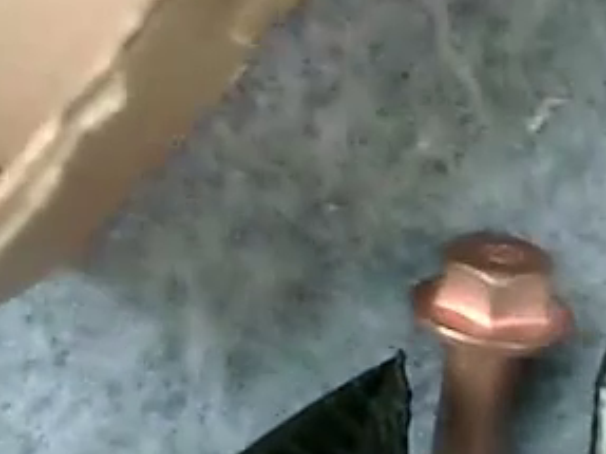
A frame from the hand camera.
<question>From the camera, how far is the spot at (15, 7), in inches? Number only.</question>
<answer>5.3</answer>
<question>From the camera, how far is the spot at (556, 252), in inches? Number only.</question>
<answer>4.8</answer>
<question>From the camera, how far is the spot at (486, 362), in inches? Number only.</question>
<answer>4.6</answer>
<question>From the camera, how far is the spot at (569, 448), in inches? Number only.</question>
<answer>5.0</answer>
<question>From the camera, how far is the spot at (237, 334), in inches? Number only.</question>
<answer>5.5</answer>
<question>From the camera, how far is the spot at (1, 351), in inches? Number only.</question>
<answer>6.0</answer>
